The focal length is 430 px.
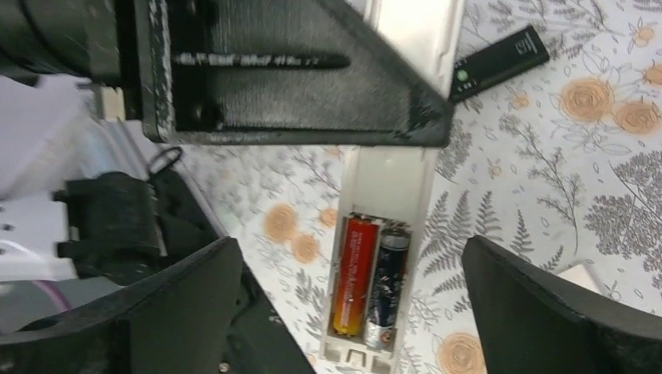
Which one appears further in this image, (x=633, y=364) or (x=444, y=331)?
(x=444, y=331)

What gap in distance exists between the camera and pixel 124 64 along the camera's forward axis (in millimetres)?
125

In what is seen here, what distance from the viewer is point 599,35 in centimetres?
35.8

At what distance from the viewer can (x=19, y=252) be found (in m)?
0.331

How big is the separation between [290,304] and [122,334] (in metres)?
0.354

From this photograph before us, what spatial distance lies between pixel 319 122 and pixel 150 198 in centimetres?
31.3

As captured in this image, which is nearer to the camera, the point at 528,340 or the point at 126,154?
the point at 528,340

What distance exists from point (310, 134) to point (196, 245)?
358 millimetres

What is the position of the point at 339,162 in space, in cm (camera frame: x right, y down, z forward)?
(0.9, -2.5, 43.6)

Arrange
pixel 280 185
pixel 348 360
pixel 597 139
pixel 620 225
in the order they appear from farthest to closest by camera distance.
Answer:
pixel 280 185, pixel 597 139, pixel 620 225, pixel 348 360

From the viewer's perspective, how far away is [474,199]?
0.370 meters

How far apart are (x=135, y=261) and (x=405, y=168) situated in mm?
305

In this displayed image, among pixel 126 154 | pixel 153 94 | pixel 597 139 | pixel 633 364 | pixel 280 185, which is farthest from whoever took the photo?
pixel 126 154

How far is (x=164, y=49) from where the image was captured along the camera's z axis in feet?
0.396

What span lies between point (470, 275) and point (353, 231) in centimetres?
4.2

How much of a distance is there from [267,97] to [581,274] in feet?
0.967

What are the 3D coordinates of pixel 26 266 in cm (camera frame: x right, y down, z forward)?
(-22.9, 6.0, 33.5)

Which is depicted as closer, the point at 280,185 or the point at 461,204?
the point at 461,204

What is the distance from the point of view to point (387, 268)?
146mm

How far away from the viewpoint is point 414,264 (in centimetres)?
14.4

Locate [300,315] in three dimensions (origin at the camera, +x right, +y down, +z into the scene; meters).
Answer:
(-0.028, 0.123, 0.414)

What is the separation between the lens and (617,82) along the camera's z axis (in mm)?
343

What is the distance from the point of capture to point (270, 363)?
16.34 inches
